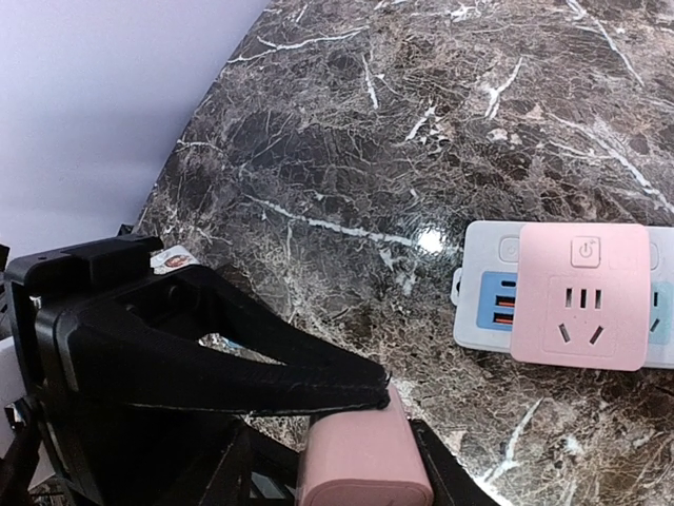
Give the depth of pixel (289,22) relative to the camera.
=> ~470 millimetres
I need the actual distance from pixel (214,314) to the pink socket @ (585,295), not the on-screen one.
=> ~140 millimetres
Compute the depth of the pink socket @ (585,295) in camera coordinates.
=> ~118 millimetres
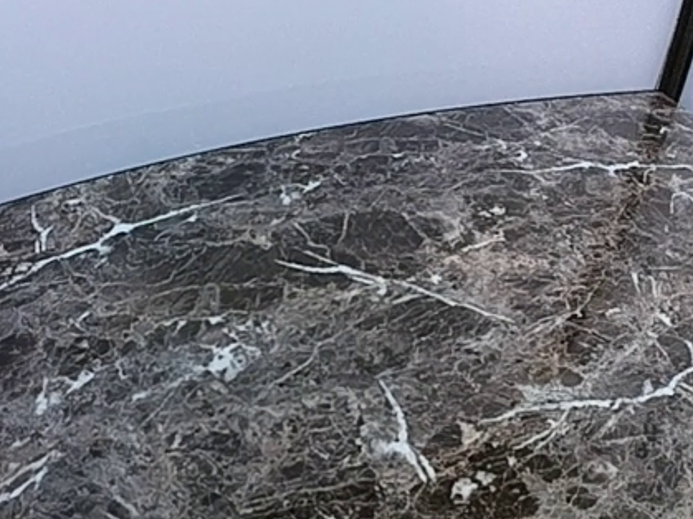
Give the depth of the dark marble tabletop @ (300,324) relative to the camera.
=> ~363 millimetres
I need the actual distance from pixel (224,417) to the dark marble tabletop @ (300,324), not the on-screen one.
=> ~83 millimetres
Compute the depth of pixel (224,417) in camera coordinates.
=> ~307 millimetres
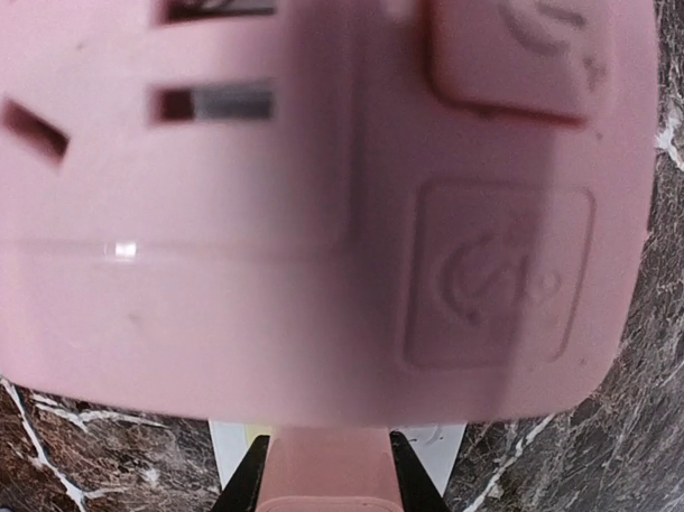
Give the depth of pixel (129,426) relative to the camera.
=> ~135 millimetres
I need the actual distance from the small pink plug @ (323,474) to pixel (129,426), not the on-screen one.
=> ~114 millimetres
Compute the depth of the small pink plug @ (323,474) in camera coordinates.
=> ~67 millimetres
